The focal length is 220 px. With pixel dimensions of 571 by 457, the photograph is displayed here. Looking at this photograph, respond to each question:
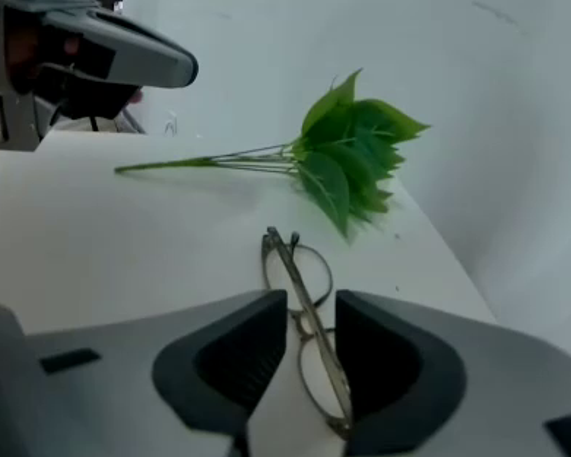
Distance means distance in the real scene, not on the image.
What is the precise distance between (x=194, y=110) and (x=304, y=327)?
3.016ft

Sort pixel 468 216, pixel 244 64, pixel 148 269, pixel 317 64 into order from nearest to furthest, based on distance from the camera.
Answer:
pixel 148 269
pixel 468 216
pixel 317 64
pixel 244 64

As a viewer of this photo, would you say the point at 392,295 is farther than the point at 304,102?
No

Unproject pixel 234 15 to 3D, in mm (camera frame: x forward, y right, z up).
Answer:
(451, -170, 604)

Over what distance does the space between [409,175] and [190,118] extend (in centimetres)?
88.0

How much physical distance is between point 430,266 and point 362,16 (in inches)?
17.81

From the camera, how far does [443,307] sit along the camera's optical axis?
18.0cm

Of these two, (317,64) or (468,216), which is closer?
(468,216)

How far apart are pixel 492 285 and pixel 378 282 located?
43.5cm

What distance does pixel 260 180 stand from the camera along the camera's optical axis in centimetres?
23.9

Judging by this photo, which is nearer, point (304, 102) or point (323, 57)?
point (323, 57)

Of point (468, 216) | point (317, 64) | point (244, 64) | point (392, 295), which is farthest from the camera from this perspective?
point (244, 64)

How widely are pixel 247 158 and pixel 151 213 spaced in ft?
0.388

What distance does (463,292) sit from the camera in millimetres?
193

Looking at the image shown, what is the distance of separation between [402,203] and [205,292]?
25.1 cm

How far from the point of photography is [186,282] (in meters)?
0.159

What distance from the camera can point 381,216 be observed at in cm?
24.3

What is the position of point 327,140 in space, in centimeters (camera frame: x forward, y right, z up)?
(18.9, 3.9, 8.0)

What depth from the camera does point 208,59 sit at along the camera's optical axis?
60.4 centimetres

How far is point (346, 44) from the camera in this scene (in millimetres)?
334

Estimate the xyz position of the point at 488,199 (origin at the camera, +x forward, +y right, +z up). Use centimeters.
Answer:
(31.6, 38.0, 3.7)

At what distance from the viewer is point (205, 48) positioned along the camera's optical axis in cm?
59.0

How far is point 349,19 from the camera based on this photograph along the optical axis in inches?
11.81
